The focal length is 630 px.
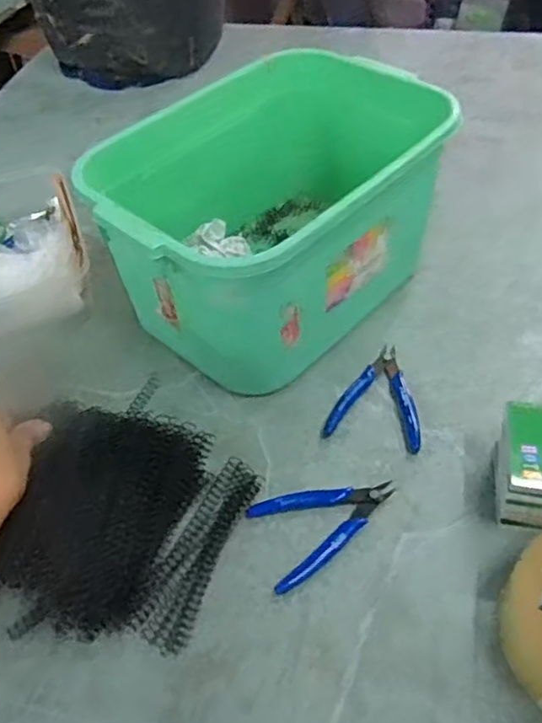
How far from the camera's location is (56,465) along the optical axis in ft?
1.745

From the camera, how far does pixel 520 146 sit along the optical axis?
920 mm

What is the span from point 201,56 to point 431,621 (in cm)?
97.4

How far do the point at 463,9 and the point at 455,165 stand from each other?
174.5 centimetres

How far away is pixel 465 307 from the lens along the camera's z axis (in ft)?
2.252

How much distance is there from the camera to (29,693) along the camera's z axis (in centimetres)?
46.2

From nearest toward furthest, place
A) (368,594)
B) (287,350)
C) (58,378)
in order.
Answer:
(368,594)
(287,350)
(58,378)

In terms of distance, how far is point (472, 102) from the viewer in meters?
1.003

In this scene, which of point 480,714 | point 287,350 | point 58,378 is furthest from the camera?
point 58,378

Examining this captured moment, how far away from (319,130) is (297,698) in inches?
22.93

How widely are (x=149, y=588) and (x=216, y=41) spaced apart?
967mm

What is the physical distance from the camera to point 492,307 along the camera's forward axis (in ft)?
2.247

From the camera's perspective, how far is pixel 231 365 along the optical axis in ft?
1.975

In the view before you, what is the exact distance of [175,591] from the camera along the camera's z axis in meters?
0.498

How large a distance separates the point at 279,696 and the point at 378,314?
1.270 ft

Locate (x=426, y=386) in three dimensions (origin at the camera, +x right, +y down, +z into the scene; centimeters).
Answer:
(15.2, 2.4, 61.8)

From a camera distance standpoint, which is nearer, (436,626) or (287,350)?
(436,626)

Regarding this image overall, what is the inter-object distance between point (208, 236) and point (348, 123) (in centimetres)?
21.6

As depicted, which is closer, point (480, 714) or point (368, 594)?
point (480, 714)

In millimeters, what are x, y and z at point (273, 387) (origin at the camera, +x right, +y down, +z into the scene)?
(3, 25, 613)

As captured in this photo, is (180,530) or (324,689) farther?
(180,530)

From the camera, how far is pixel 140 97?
110.0cm

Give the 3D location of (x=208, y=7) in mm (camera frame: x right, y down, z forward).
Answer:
(-104, -597, 1063)
